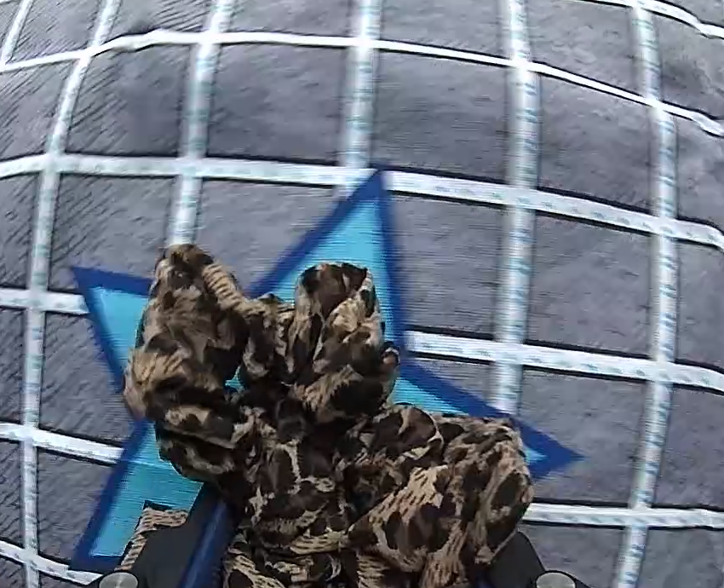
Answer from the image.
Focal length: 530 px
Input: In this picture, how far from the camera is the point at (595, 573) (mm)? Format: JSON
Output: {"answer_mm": 109}
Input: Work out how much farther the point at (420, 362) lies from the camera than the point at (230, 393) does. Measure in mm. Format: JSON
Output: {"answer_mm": 23}
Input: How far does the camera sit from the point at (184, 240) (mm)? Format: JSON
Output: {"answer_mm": 122}
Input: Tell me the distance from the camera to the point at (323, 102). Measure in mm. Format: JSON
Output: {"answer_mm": 126}
